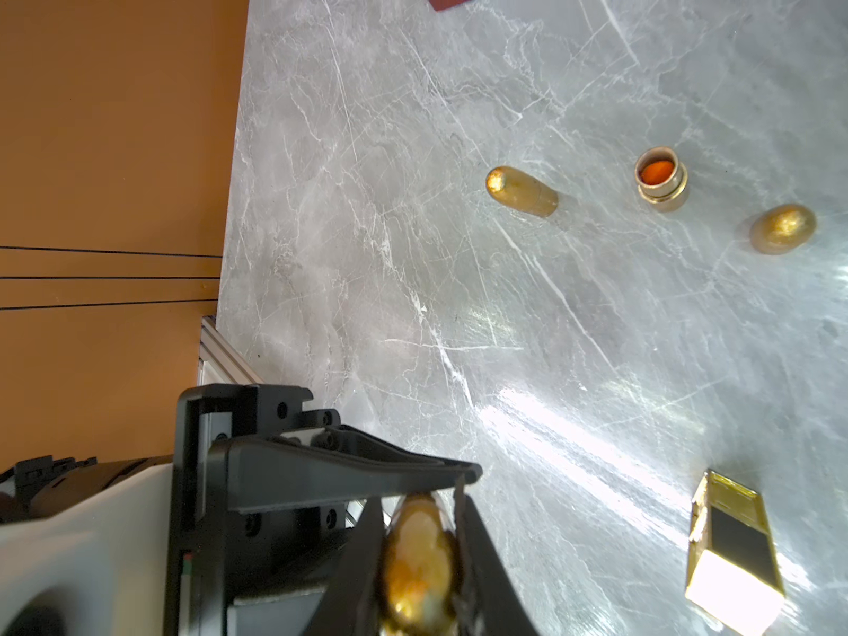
Seen from the wrist camera, the gold tube near x=518, y=191 is offset from the fingertips by 0.050 metres right.
Expressed in the hand's own frame, the displacement to the small rounded gold cap near x=786, y=226 is 0.146 metres right, 0.052 metres up and 0.080 metres forward.
The remaining forward travel before the fingers are even with the gold tube near x=518, y=191 is 0.133 metres.
The up/down move of the end effector in its own frame that lines it up with the gold tube near x=518, y=191 is 0.056 metres up.
